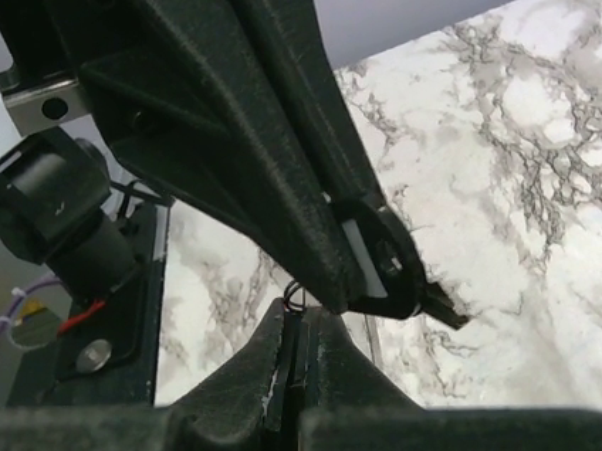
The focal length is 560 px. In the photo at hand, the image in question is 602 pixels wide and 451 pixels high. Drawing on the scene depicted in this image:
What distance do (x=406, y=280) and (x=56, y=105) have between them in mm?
104

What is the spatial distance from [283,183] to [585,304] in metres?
0.291

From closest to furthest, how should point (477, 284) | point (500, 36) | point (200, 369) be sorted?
point (477, 284), point (200, 369), point (500, 36)

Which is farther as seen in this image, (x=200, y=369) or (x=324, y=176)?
(x=200, y=369)

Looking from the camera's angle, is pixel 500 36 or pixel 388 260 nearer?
pixel 388 260

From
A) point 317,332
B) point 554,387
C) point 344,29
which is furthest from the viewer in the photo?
point 344,29

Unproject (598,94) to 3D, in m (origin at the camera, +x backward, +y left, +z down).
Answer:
(-0.453, -0.250, -0.111)

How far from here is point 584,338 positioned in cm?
30.6

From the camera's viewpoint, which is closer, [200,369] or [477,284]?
[477,284]

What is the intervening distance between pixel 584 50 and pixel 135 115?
0.498 m

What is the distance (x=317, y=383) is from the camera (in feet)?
0.283

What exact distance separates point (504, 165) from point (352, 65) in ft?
0.888

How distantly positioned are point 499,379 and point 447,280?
83 mm

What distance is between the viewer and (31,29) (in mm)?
134

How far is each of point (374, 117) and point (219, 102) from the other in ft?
1.541

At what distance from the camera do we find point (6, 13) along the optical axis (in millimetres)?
128

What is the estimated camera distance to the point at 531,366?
0.306 metres

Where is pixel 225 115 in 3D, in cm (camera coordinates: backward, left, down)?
(-9.6, 1.3, -1.9)

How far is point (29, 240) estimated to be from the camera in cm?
40.6

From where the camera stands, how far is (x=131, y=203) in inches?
22.69

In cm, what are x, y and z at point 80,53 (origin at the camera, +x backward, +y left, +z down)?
(-12.3, 4.7, -3.7)

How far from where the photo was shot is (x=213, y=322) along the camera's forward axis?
0.423 m

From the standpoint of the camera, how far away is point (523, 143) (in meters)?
0.442
